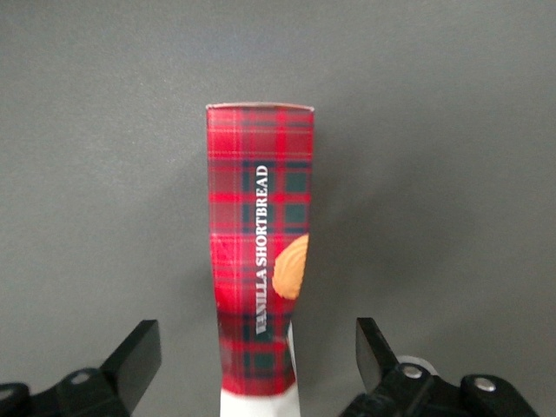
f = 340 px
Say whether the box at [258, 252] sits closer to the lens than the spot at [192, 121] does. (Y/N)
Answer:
Y.
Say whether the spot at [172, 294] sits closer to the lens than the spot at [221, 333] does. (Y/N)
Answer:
N.
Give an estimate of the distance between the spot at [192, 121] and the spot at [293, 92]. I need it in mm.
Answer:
69 mm.
